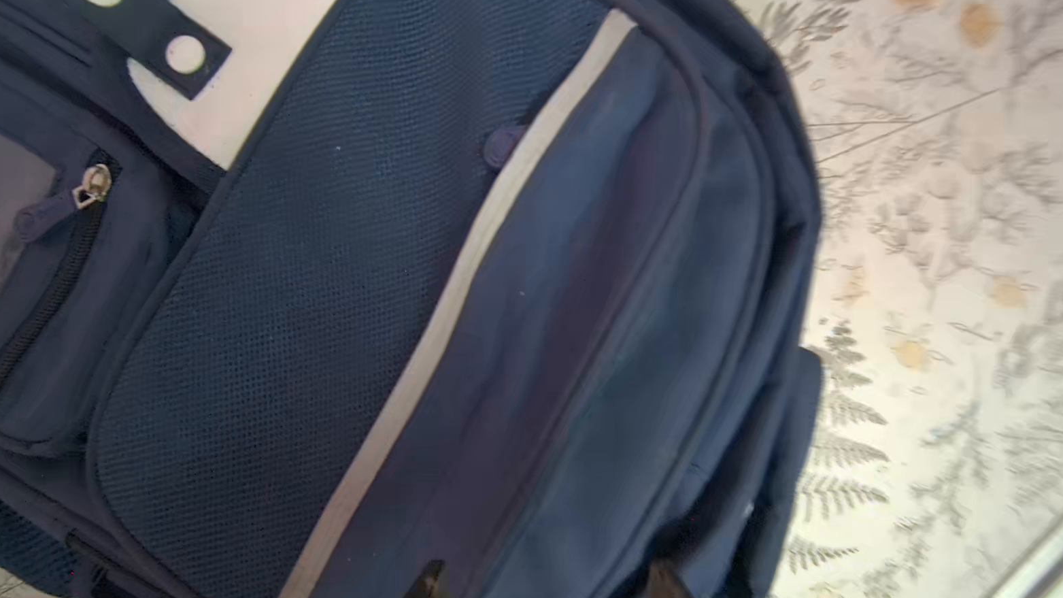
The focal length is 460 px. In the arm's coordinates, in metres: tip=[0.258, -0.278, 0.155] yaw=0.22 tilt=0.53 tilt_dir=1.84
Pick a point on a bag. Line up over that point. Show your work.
Bag: at (440, 335)
Spot straight below the gripper: (551, 499)
Gap right in the picture ≈ -0.039 m
Gap up in the picture ≈ 0.052 m
Picture right, in the arm's axes = (cos(yaw), sin(yaw)) = (cos(0.22), sin(0.22)) = (0.976, 0.218)
Picture up, in the arm's axes = (-sin(yaw), cos(yaw)) = (-0.218, 0.976)
Move = gap right × picture right + gap up × picture up = -0.039 × (0.976, 0.218) + 0.052 × (-0.218, 0.976) = (-0.049, 0.042) m
Goal = tip + move = (0.258, -0.278) + (-0.049, 0.042) = (0.209, -0.236) m
Length of the move = √((-0.049)² + 0.042²) = 0.065 m
Lined up to begin with (within 0.02 m)? 0.065 ≥ 0.02, so no
